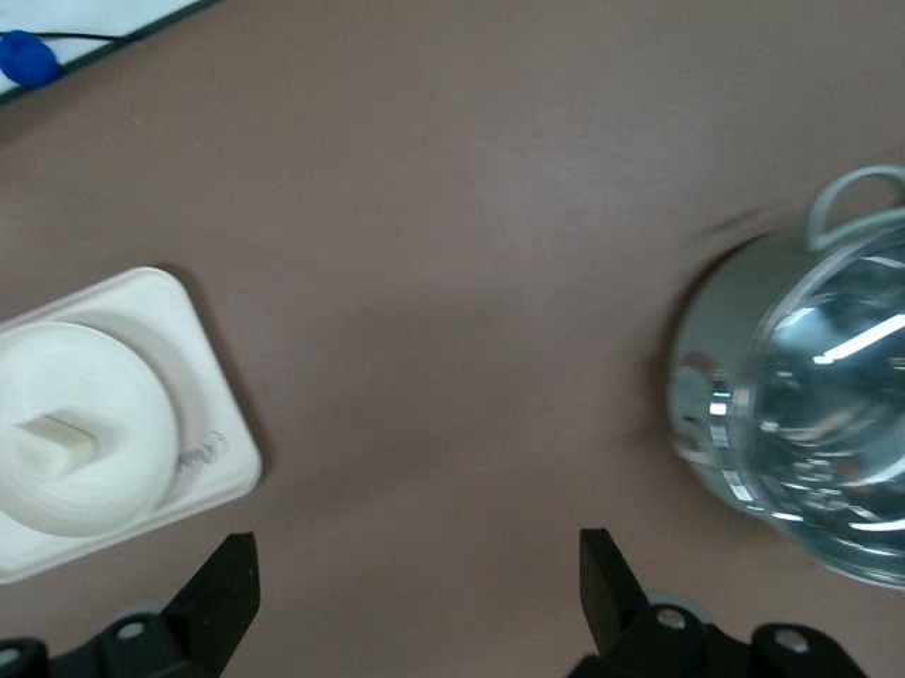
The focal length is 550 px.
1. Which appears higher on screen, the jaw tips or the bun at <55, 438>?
the bun at <55, 438>
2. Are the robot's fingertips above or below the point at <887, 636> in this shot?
above
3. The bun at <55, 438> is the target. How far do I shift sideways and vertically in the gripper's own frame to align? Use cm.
32.4 cm to the left, 5.6 cm down
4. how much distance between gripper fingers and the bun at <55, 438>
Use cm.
44.0 cm
